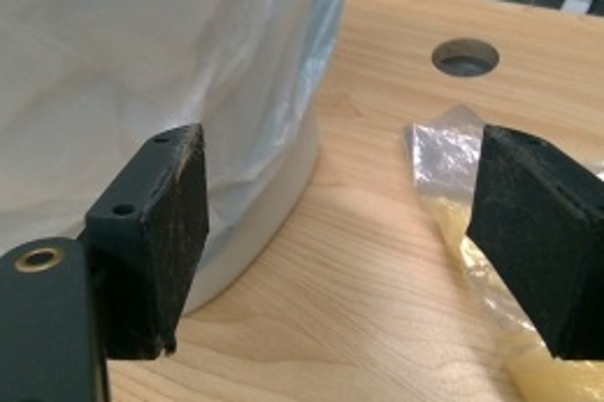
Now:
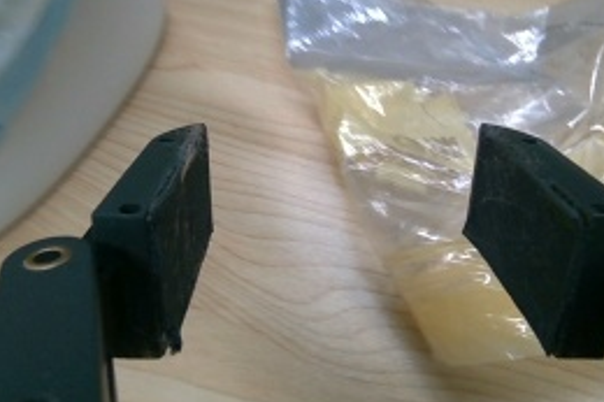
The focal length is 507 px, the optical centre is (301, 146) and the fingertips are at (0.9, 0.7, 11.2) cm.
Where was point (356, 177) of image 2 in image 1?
[474, 281]
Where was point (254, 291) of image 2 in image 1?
[396, 356]
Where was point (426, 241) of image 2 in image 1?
[526, 331]
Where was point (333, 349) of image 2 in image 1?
out of view
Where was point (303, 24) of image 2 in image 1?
[424, 159]
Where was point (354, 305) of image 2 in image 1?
[470, 373]
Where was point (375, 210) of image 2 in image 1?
[488, 305]
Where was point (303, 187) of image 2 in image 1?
[430, 283]
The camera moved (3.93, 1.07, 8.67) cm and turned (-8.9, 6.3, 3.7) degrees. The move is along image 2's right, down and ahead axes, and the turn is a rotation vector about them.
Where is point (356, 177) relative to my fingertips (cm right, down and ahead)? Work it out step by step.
Match in image 1: (474, 281)
Lens distortion: small
Without the rotation = (474, 281) rotated by (8.9, -6.3, -3.7) degrees = (415, 188)
Shift in x = 415 − 356 = 59 px
Pixels from centre = 415 − 301 = 114 px
Depth = (focal length × move right − pixels from centre × move ahead) ÷ shift = (507 × 3.93 − 114 × 8.67) ÷ 59 = (1992.51 − 988.38) ÷ 59 = 1004.13 ÷ 59 = 17.0 cm
Right of the camera = (x − centre x) × depth ÷ focal length = (356 − 301) × 17.0 ÷ 507 = 1.8 cm
Down from the camera = (y − centre y) × depth ÷ focal length = (177 − 146) × 17.0 ÷ 507 = 1.0 cm
From the fingertips = (right, down, depth) − fingertips = (1.8, 1.0, 17.0) − (0.9, 0.7, 11.2) = (0.9, 0.3, 5.8) cm
Is that point where the fingertips would close? no
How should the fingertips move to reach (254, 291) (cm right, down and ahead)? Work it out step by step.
Match in image 1: (396, 356)
Lens distortion: small
Without the rotation = (396, 356) rotated by (8.9, -6.3, -3.7) degrees = (346, 262)
Shift in x = 346 − 254 = 92 px
Pixels from centre = 346 − 301 = 45 px
Depth = (focal length × move right − pixels from centre × move ahead) ÷ shift = (507 × 3.93 − 45 × 8.67) ÷ 92 = (1992.51 − 390.15) ÷ 92 = 1602.36 ÷ 92 = 17.4 cm
Right of the camera = (x − centre x) × depth ÷ focal length = (254 − 301) × 17.4 ÷ 507 = -1.6 cm
Down from the camera = (y − centre y) × depth ÷ focal length = (291 − 146) × 17.4 ÷ 507 = 5.0 cm
From the fingertips = (right, down, depth) − fingertips = (-1.6, 5.0, 17.4) − (0.9, 0.7, 11.2) = (-2.5, 4.3, 6.2) cm
Is that point where the fingertips would close? no
